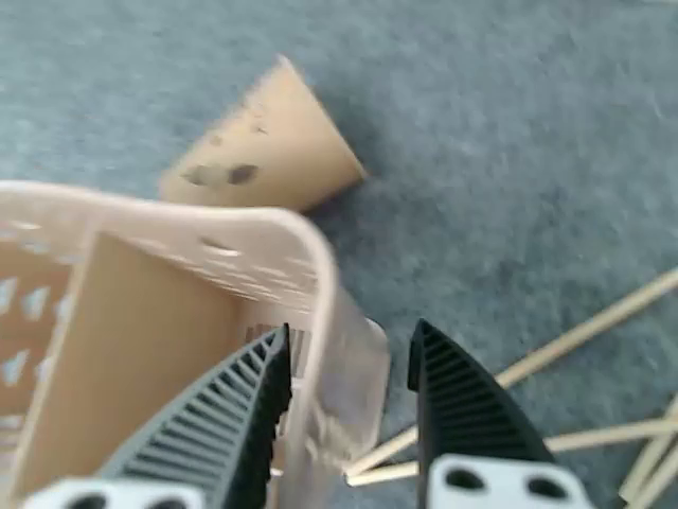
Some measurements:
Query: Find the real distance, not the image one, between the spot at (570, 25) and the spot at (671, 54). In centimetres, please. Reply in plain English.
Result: Taking depth into account, the spot at (570, 25) and the spot at (671, 54) are 4.7 cm apart.
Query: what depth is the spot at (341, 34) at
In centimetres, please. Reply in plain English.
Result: The depth of the spot at (341, 34) is 26.1 cm.
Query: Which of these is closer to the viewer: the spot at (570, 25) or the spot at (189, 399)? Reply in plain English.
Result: For the spot at (570, 25) versus the spot at (189, 399), closer to the camera is the spot at (189, 399).
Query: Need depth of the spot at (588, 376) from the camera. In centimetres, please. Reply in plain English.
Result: Seen from the camera, the spot at (588, 376) lies at a depth of 21.5 cm.
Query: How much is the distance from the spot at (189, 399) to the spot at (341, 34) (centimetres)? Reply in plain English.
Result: The direct distance between the spot at (189, 399) and the spot at (341, 34) works out to 22.4 cm.
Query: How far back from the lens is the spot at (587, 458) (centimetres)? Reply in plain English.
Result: Relative to the camera, the spot at (587, 458) sits at a depth of 20.8 cm.
